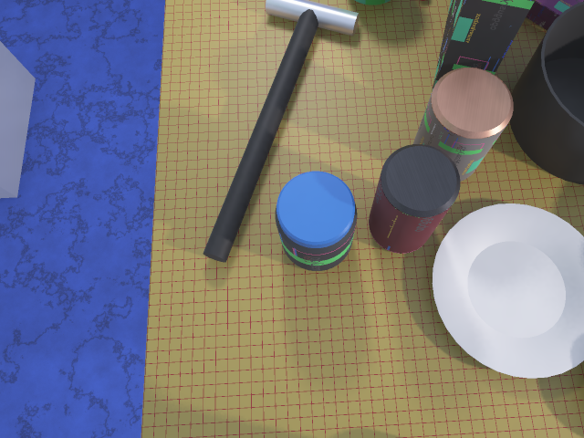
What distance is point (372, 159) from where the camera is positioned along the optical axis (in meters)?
0.540

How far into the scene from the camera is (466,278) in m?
0.486

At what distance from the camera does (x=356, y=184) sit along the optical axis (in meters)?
0.531

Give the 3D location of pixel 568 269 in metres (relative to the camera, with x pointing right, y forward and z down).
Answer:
(0.279, 0.479, 0.051)

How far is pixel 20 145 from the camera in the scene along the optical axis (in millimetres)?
1563

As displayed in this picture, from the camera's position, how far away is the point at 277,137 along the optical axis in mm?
555

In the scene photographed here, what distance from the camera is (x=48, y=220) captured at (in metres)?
1.505

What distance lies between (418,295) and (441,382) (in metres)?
0.085

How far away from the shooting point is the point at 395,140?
54.5 centimetres

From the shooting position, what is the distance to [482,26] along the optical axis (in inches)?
17.71

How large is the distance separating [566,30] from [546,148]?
134 mm

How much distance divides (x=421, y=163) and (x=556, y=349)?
0.746 feet

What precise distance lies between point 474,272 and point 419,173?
150 mm

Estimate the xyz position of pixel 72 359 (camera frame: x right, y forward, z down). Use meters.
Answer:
(-0.592, 1.367, 0.381)

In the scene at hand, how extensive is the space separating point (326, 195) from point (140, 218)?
1166 millimetres

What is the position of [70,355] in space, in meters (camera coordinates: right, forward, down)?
(-0.599, 1.372, 0.370)

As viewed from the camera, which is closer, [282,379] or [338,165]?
[282,379]

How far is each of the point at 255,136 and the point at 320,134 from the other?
7.5cm

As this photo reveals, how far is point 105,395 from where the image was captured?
1.332 m
